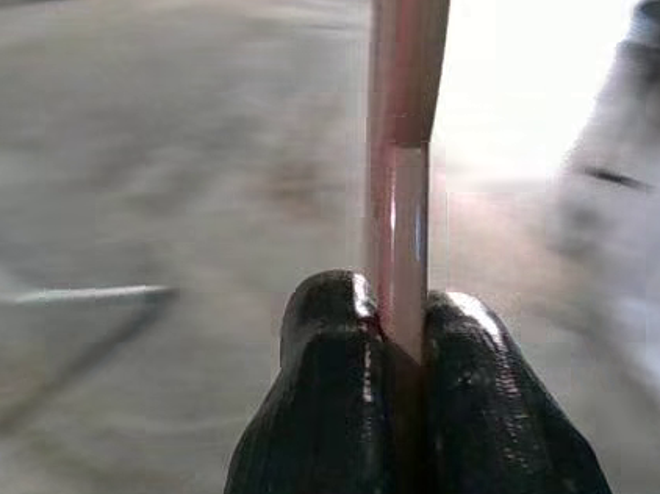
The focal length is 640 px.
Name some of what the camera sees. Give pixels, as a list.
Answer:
- thin pink hanger rod (399,82)

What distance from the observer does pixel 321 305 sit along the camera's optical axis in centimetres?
8.3

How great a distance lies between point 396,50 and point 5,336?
100.5 centimetres

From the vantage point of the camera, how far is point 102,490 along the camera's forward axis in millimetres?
820

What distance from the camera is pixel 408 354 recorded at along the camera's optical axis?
0.077m

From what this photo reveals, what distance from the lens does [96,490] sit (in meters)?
0.820

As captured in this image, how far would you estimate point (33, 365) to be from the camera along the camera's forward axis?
36.23 inches

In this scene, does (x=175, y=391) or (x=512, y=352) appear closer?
(x=512, y=352)

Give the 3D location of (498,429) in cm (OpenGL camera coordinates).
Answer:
(1.7, -1.8, -6.2)

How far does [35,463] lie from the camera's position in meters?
0.835

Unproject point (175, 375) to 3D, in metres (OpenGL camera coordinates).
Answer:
(-0.220, -0.187, -0.924)

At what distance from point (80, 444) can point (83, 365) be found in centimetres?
12.1

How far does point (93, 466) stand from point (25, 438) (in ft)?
0.330

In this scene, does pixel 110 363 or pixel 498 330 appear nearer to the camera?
pixel 498 330

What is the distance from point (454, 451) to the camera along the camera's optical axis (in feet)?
0.201

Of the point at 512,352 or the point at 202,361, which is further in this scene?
the point at 202,361

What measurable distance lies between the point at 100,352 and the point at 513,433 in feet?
3.141

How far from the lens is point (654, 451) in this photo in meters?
0.907
